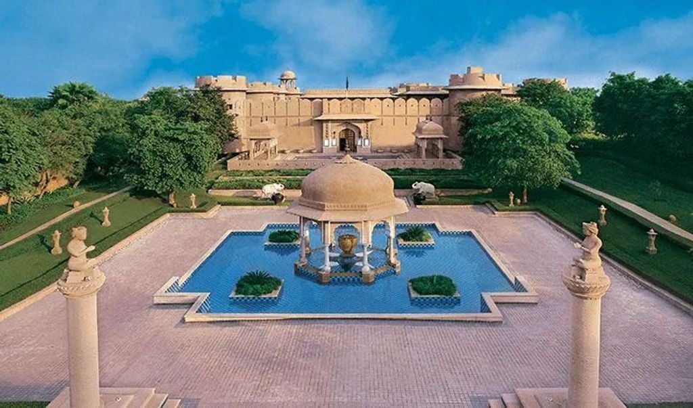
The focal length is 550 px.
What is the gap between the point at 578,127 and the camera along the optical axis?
4378 cm

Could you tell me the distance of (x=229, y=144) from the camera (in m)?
43.4

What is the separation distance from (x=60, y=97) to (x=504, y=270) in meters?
42.4

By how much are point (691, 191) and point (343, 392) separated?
86.8 ft

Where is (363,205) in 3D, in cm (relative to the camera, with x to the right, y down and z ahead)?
(49, 4, 1556)

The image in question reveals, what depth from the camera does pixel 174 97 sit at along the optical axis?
39.1 m

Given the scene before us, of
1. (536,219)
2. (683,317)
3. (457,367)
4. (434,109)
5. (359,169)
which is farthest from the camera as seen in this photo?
(434,109)

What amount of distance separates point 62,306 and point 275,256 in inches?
274

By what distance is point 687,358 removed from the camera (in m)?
10.8

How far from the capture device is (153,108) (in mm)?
40094

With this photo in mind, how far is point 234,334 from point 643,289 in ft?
35.6

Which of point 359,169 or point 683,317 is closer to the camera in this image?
point 683,317

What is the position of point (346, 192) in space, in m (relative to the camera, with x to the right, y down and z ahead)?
(-0.01, -0.33, 15.46)

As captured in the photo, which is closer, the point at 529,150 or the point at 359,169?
the point at 359,169

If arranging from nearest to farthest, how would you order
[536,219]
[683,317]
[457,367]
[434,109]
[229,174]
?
[457,367] → [683,317] → [536,219] → [229,174] → [434,109]

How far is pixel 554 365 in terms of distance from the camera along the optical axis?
10.4 metres

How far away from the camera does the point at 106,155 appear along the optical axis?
31.6 metres

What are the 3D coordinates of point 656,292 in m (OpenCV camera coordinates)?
(8.13, 2.33, 14.36)

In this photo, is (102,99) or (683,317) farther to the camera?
(102,99)

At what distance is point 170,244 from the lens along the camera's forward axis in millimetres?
20172

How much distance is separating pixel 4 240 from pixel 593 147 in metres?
34.5

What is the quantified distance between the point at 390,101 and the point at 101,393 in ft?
123

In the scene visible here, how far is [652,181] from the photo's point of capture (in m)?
29.9
